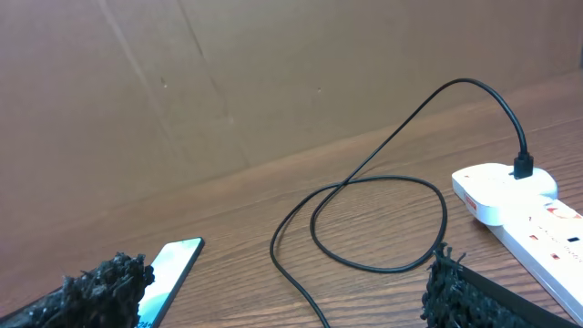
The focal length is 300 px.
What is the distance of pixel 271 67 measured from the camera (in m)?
0.577

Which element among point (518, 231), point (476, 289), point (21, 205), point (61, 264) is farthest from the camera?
point (21, 205)

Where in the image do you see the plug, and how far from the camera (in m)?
[522, 166], 0.266 m

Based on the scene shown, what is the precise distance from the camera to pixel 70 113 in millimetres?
638

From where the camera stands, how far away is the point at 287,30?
0.547 m

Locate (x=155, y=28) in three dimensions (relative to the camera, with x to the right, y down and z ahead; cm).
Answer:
(-25.3, -25.5, 55.7)

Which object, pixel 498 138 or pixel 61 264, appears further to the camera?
pixel 61 264

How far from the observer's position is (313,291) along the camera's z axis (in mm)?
315

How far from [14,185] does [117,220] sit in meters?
0.314

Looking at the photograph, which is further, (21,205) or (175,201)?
(21,205)

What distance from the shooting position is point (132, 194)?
0.719 m

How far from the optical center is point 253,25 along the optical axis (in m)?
0.547

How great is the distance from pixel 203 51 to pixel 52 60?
1.030 ft

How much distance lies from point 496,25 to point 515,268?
0.464m

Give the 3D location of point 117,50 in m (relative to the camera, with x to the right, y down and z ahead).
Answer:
(-0.338, -0.221, 0.577)

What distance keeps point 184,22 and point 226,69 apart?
112mm

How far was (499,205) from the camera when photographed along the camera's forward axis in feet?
0.867

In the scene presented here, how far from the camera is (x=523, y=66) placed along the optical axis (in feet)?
1.815
